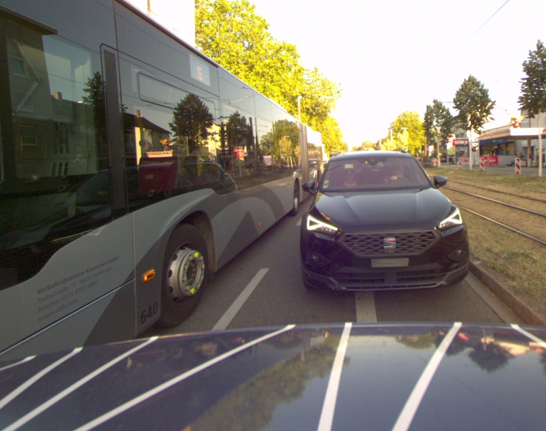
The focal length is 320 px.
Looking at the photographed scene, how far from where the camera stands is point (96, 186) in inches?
96.4

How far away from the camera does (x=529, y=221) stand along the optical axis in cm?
665

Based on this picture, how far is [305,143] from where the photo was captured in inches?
443

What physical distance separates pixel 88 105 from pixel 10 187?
25.2 inches

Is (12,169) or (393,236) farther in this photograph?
(393,236)

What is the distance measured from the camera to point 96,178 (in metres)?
2.38

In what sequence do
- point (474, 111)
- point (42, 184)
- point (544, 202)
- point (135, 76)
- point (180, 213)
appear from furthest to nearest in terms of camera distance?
point (474, 111) > point (544, 202) > point (180, 213) > point (135, 76) > point (42, 184)

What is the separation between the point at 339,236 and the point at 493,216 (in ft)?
21.8

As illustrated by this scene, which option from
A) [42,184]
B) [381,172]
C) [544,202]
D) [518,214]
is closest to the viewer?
[42,184]

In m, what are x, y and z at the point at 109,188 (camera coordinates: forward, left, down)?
(2.49, 1.04, -0.20)

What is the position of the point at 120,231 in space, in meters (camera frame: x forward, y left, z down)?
(2.59, 0.99, 0.08)

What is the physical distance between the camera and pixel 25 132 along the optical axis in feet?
6.73

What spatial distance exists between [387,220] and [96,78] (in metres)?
2.71

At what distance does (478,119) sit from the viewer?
71.7ft

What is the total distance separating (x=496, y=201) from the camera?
9819 mm

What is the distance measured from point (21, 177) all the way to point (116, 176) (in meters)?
0.47

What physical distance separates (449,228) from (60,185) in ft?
10.2

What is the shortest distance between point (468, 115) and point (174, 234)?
26486 millimetres

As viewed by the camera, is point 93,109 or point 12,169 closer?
point 12,169

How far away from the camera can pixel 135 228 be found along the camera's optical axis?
2.72 meters

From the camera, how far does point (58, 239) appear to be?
2.17m

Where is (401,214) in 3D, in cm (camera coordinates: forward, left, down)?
(333, -141, 1)

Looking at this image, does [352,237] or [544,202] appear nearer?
[352,237]
